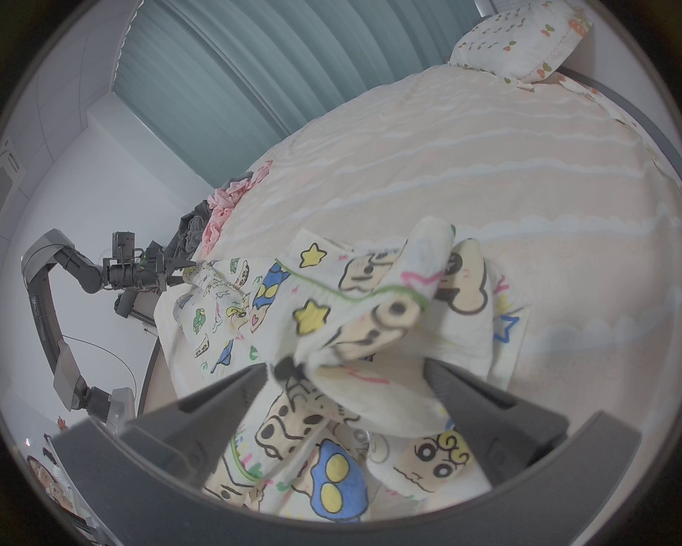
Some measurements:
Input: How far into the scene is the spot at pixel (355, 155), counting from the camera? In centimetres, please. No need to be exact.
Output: 28
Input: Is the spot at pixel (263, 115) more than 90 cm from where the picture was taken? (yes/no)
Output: yes
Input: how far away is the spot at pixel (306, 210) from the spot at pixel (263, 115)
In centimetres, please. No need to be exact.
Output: 169
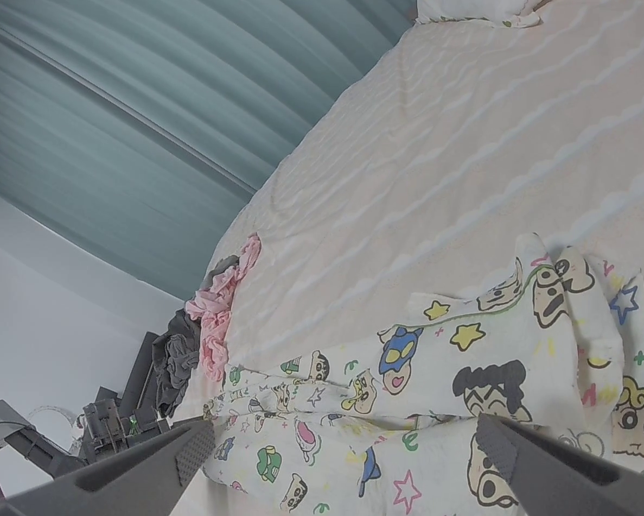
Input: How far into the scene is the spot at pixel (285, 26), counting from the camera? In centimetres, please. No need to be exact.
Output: 115
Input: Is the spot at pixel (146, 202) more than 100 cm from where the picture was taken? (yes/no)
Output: yes
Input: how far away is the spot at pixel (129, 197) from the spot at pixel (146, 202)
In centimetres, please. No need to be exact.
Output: 14
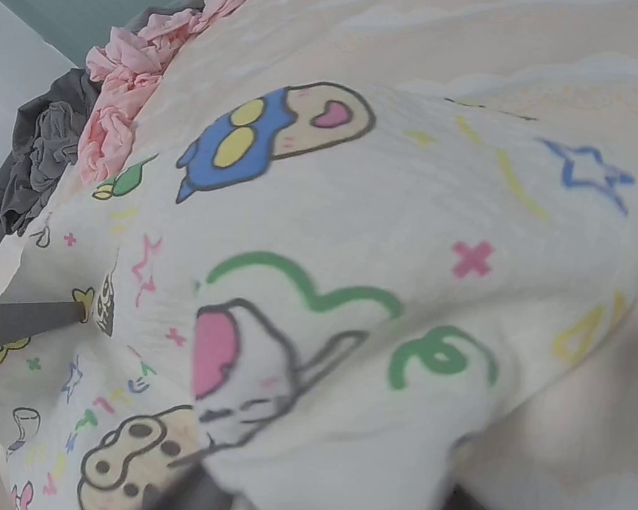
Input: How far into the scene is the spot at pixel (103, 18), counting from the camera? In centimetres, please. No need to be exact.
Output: 140
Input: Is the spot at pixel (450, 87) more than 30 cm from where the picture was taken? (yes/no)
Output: no
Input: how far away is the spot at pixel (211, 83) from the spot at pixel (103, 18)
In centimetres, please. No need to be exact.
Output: 203
